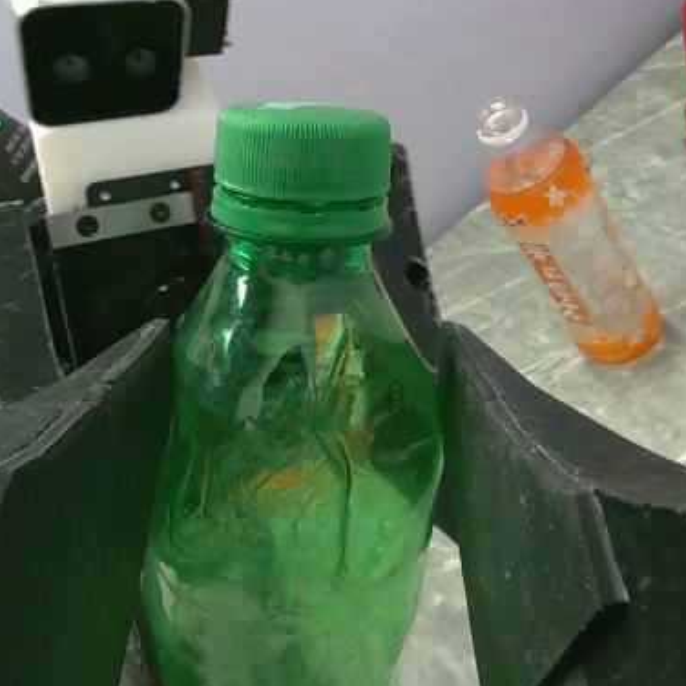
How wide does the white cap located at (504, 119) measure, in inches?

1.1 inches.

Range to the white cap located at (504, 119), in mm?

428 millimetres.

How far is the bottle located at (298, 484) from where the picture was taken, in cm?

11.6 centimetres.

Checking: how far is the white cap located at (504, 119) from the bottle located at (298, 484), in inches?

13.8 inches.

